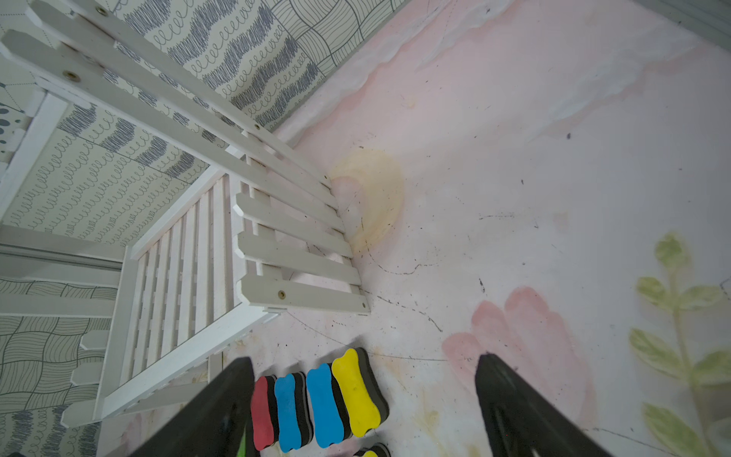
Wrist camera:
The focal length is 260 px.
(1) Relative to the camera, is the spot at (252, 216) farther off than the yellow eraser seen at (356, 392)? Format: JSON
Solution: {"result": false}
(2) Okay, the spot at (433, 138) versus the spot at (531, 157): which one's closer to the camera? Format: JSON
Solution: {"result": "spot at (531, 157)"}
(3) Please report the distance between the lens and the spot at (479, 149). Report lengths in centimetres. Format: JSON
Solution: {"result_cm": 29.1}
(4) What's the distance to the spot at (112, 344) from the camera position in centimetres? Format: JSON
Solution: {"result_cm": 31.5}
